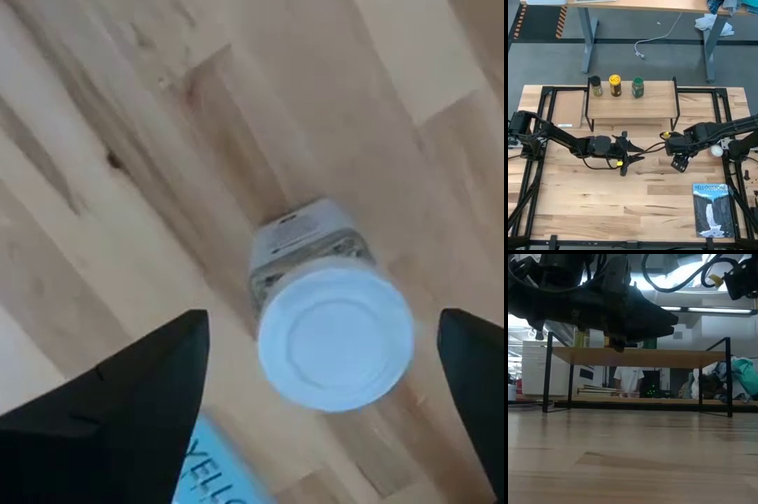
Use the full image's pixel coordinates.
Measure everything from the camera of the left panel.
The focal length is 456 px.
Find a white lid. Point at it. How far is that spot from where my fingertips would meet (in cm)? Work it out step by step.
Where the fingertips would meet: at (333, 326), depth ≈ 10.9 cm
White lid: at (332, 333), depth ≈ 12.8 cm
Forward = object depth - fingertip depth = 12.8 - 10.9 = 1.9 cm
Right of the fingertips ≈ 0.2 cm
Down from the fingertips ≈ 0.5 cm
Total distance = √(forward² + right² + down²) = √(1.9² + 0.2² + 0.5²) = 2.0 cm
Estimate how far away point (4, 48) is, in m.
0.20
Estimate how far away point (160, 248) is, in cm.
23.1
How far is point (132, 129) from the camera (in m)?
0.22
